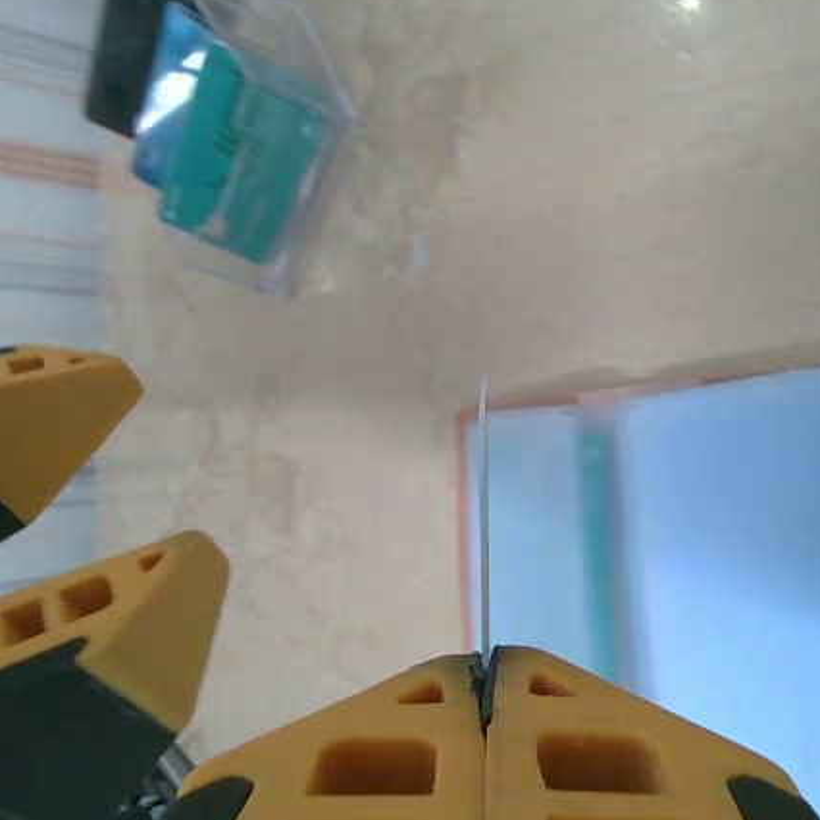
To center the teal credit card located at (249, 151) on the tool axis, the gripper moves 11.1 cm to the left and 2.6 cm up.
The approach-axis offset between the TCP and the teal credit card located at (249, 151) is 28.7 cm.
